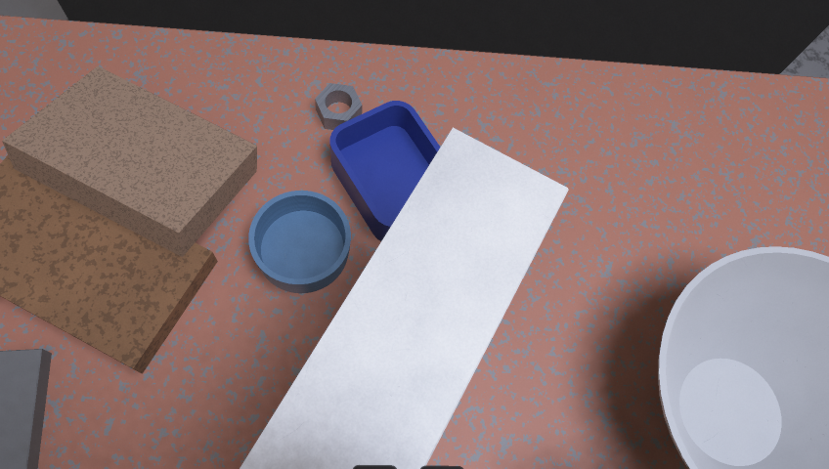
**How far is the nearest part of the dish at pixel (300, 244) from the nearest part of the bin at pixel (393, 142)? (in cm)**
1.3

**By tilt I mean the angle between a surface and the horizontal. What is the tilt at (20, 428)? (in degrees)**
0

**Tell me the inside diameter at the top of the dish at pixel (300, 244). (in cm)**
5.0

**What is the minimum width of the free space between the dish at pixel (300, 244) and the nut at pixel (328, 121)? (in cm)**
5.4

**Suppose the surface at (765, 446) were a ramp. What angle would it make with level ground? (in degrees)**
0

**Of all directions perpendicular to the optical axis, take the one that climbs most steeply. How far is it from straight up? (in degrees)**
68

